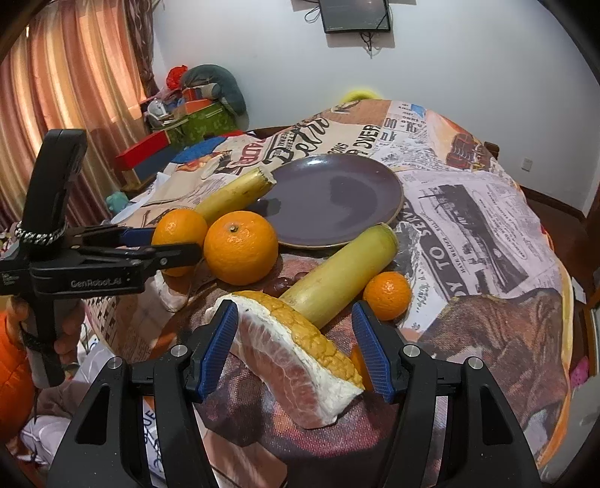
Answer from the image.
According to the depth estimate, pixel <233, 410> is 5 in from the camera.
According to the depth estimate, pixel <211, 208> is 10 in from the camera.
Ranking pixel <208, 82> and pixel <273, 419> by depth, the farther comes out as pixel <208, 82>.
